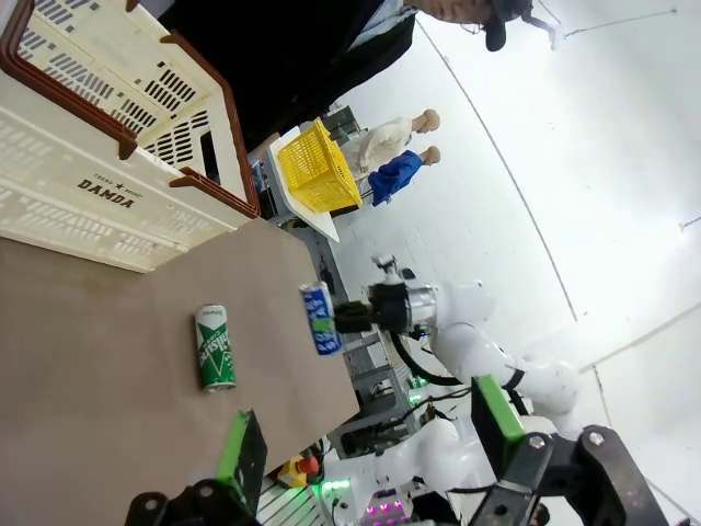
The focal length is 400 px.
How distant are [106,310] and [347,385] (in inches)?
39.58

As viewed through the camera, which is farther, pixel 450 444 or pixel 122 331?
pixel 450 444

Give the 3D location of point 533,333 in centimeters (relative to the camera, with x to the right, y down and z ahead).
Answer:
(182.1, 59.5, 348.2)

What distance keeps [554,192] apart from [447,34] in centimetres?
221.8

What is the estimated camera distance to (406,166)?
2.775 m

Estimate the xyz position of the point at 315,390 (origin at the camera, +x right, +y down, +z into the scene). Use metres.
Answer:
(-0.075, 0.319, 1.030)

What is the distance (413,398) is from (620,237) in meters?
2.718

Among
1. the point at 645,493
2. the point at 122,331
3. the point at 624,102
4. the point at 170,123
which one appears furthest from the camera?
the point at 624,102

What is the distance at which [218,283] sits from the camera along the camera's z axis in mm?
759

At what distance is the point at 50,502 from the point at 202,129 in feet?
1.730

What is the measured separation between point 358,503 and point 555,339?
10.416ft

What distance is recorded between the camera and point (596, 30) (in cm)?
330.0

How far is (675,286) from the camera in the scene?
2.985 m

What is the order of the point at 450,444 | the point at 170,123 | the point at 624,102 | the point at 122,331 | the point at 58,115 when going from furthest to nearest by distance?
the point at 624,102, the point at 450,444, the point at 170,123, the point at 122,331, the point at 58,115

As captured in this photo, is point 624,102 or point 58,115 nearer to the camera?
point 58,115

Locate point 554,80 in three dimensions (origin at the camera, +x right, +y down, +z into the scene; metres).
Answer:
(2.272, -2.057, 3.518)

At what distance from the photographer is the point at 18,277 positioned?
12.50 inches

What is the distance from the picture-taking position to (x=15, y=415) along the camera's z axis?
0.855 ft

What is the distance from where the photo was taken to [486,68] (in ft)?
12.449

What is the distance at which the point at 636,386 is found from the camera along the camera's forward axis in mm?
3058

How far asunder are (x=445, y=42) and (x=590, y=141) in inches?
78.31

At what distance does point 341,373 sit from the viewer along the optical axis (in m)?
1.318

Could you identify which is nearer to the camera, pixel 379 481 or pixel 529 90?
pixel 379 481
